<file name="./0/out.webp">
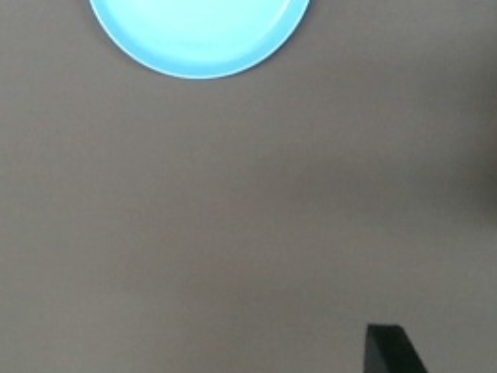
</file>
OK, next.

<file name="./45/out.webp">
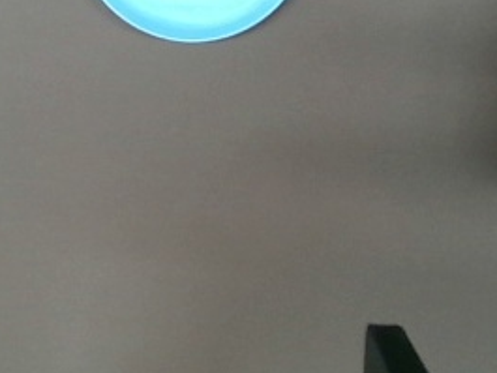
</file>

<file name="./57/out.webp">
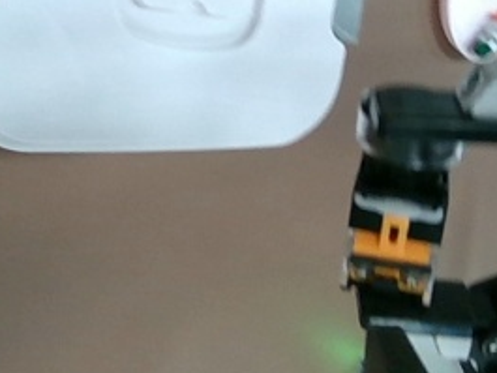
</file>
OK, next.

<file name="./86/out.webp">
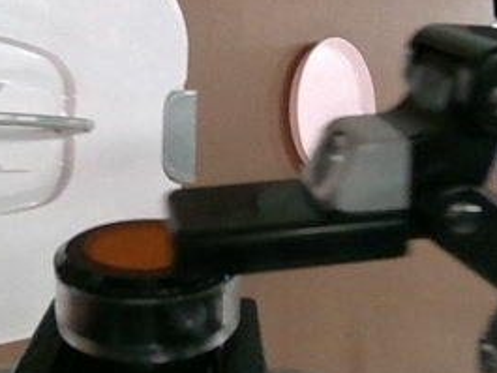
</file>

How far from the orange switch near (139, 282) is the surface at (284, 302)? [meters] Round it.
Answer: 0.75 m
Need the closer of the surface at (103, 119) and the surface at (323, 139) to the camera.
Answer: the surface at (323, 139)
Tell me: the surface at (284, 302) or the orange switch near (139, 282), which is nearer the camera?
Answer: the orange switch near (139, 282)
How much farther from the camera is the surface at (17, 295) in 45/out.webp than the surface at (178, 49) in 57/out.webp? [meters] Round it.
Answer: 0.18 m
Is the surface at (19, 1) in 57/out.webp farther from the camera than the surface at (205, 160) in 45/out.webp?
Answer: no
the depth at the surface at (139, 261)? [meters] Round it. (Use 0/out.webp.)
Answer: 0.65 m
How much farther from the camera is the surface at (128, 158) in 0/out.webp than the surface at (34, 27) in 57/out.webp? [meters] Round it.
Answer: 0.22 m
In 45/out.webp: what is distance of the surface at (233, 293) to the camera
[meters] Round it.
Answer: 0.66 m
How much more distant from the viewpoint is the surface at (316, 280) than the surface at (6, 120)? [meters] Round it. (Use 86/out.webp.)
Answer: 0.55 m
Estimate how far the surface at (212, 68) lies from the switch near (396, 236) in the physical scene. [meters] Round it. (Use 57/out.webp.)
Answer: 0.29 m
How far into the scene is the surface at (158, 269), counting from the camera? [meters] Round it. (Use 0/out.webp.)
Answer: 0.65 m
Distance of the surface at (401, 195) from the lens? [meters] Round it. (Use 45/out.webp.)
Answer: 0.64 m
